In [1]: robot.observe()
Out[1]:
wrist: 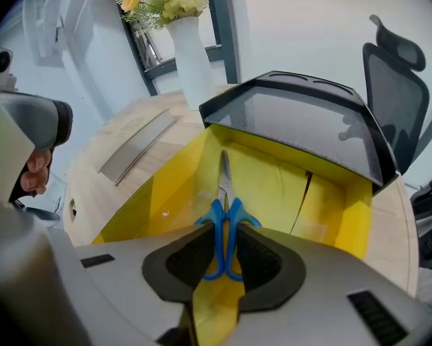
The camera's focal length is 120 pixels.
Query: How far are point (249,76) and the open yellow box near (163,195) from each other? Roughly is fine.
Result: ~883mm.
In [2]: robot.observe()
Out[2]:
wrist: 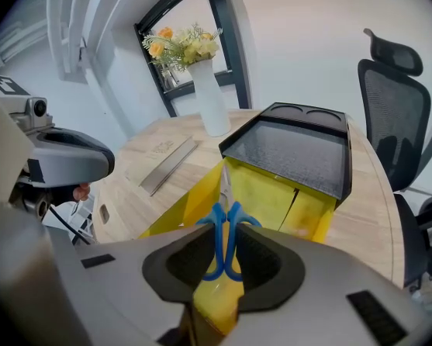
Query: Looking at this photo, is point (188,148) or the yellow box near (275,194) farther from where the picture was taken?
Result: Point (188,148).
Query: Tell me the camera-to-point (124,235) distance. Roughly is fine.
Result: ~224mm.
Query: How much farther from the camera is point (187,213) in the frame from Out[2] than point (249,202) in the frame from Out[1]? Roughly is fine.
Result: 84mm.
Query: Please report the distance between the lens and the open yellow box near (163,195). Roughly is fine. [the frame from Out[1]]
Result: ~139mm.
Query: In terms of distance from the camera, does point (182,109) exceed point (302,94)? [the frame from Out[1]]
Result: Yes.
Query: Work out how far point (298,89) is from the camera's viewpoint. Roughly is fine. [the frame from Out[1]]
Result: ~140mm.
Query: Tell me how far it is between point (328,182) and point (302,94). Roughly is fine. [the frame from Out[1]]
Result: ~147mm.
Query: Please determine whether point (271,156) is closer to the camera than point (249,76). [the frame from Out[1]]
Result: Yes.
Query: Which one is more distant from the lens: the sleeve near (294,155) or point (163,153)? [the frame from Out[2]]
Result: Point (163,153).
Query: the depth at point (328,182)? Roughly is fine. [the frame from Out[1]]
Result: ~107mm.
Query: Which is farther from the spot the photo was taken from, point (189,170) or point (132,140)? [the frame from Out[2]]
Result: Point (132,140).
